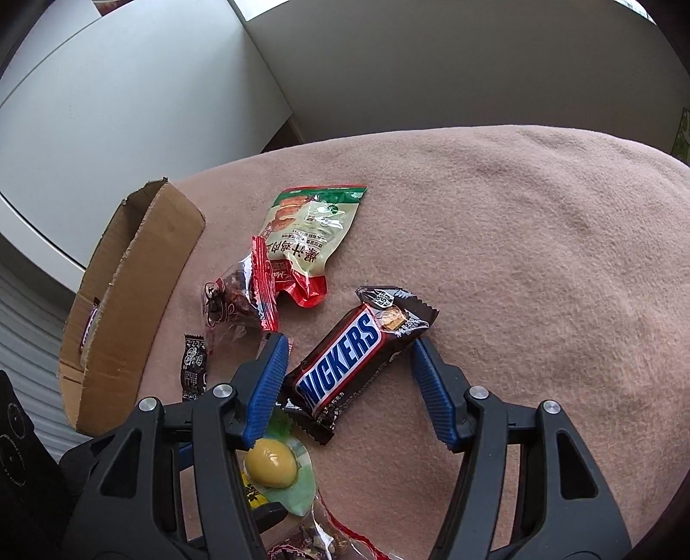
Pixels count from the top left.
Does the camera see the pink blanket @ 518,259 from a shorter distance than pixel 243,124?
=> Yep
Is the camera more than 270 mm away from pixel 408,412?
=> Nope
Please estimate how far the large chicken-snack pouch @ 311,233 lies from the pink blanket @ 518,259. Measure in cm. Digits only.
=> 12.5
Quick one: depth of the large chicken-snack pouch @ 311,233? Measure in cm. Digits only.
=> 16.8
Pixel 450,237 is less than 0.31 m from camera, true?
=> Yep
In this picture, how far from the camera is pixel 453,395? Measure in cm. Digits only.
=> 7.0
